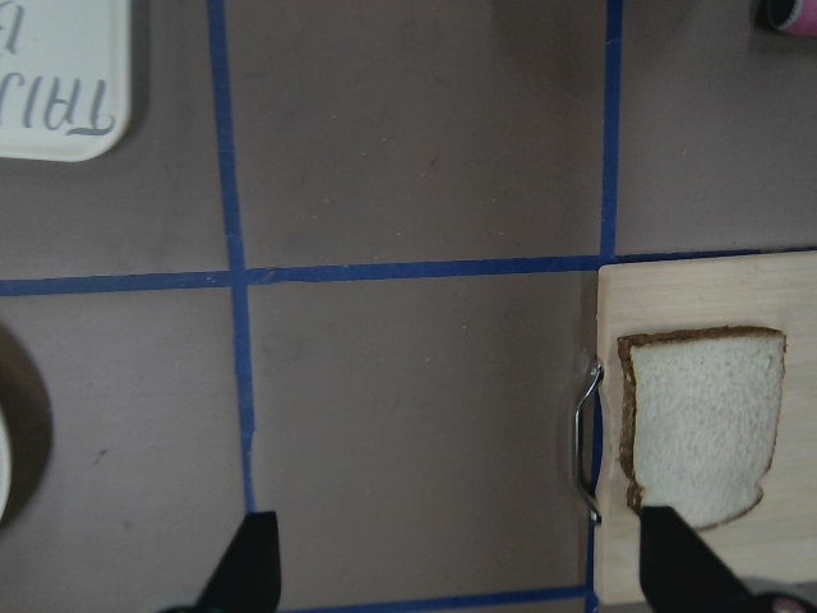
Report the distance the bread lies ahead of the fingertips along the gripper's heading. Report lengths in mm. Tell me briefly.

Approximately 219 millimetres.

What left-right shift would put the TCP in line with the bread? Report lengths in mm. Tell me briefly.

174 millimetres to the right to line up with the bread.

